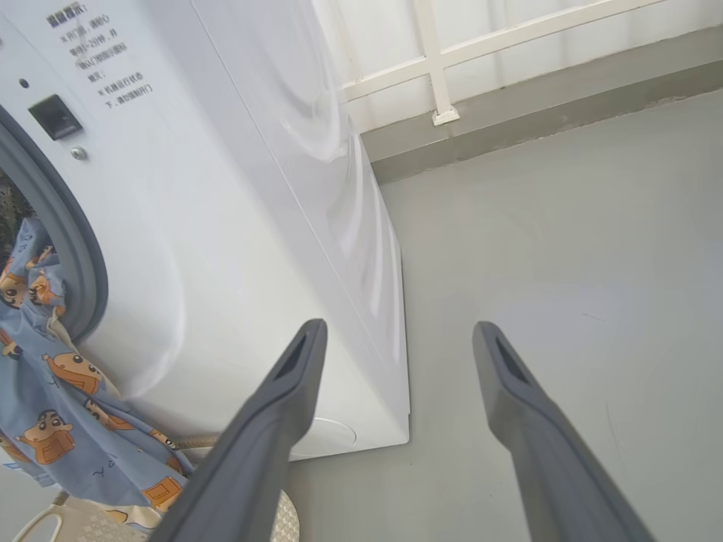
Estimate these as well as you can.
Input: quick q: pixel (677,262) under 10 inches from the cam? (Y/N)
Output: N
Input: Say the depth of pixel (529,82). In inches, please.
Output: 35.0 inches
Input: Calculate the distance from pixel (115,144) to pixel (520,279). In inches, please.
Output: 20.7 inches
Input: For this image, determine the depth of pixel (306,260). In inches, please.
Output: 10.4 inches
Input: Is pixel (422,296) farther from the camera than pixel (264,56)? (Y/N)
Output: Y
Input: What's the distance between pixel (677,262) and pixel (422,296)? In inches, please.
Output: 14.3 inches
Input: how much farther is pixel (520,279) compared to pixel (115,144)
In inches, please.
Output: 13.6 inches
